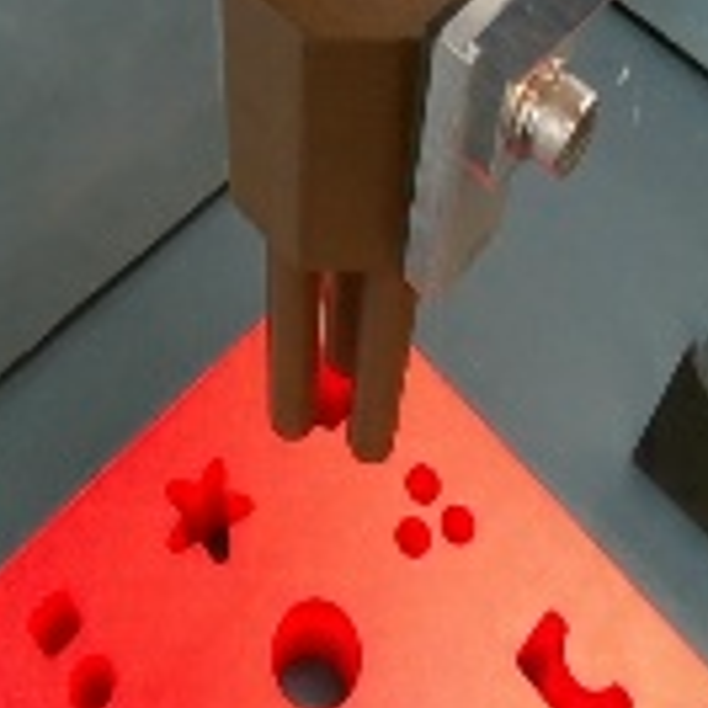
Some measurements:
Comparing the spot at (x=391, y=167) and the spot at (x=29, y=343), the more distant object is the spot at (x=29, y=343).
The camera sees the big red block seen at (x=61, y=636) at a depth of 344 millimeters.
In the depth comparison of the spot at (x=550, y=471) and the spot at (x=636, y=93), the closer one is the spot at (x=550, y=471).
The spot at (x=636, y=93) lies at a distance from the big red block seen at (x=61, y=636) of about 441 millimeters.
Comparing the spot at (x=290, y=545) and the spot at (x=135, y=114), the smaller distance from the camera belongs to the spot at (x=290, y=545).
The depth of the spot at (x=125, y=290) is 460 millimeters.
From the spot at (x=135, y=114) to the spot at (x=550, y=471) it is 266 millimeters.
